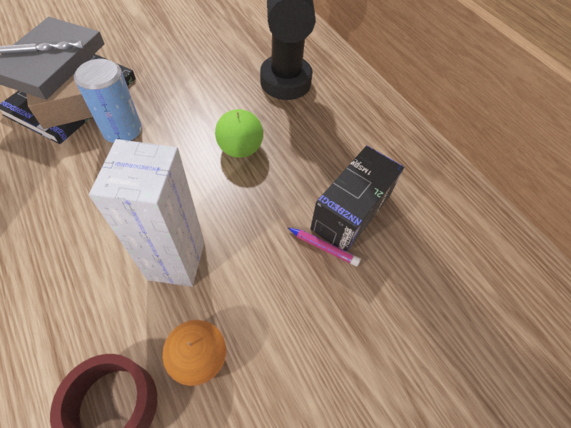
Operator: From the box seen at (x=50, y=63), how far is the can seen at (x=108, y=99), in millimeters? Answer in a sentence.
Robot: Going straight from the box seen at (x=50, y=63) to the can seen at (x=108, y=99) covers 133 millimetres.
Operator: If you measured straight from the marker seen at (x=326, y=247) to pixel (x=145, y=278) with a ruler, what would you get, in millimeters? Answer in a sentence.
Robot: The 3D distance between the marker seen at (x=326, y=247) and pixel (x=145, y=278) comes to 253 millimetres.
Operator: How far away from the viewer does the can seen at (x=108, y=99) sit, in millimeters? Answer in a sentence.
Robot: The depth of the can seen at (x=108, y=99) is 564 millimetres.
Operator: Could you figure out which of the box seen at (x=50, y=63) and pixel (x=145, y=278) is farther away? Answer in a sentence.
Robot: Looking at the box seen at (x=50, y=63) and pixel (x=145, y=278), the one further back is the box seen at (x=50, y=63).
Operator: Checking: how far is the marker seen at (x=326, y=247) from my camera right now, in millimeters? Answer in a sentence.
Robot: The marker seen at (x=326, y=247) is at a depth of 549 millimetres.
Operator: Give me the depth of pixel (x=66, y=33). In millimeters, please. Answer in a sentence.
Robot: Pixel (x=66, y=33) sits 642 millimetres from the camera.
Operator: Report the point-to-point distance between pixel (x=442, y=24) and pixel (x=66, y=33). In millimeters, please. Answer in a sentence.
Robot: As the crow flies, pixel (x=442, y=24) to pixel (x=66, y=33) is 615 millimetres.
